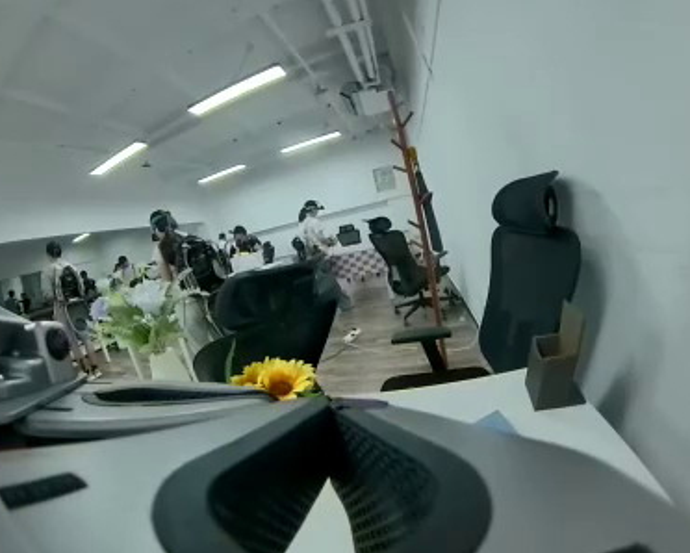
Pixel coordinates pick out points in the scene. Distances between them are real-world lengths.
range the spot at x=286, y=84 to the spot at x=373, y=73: 1.42 metres
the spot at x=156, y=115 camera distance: 3.27 metres
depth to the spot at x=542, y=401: 0.38 metres
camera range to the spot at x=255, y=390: 0.13 metres
